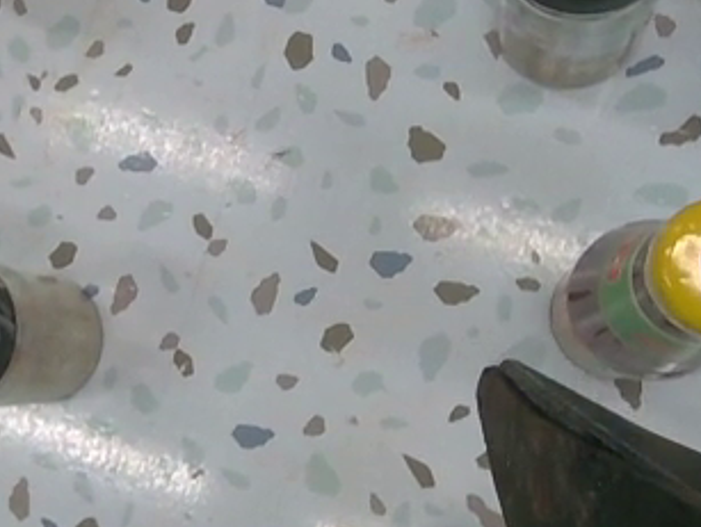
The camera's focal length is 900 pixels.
the point at (174, 484) range from camera: 422mm
the point at (65, 96) range from camera: 454mm
the point at (30, 163) depth: 453mm
d(the point at (65, 96), the point at (615, 172)): 271mm
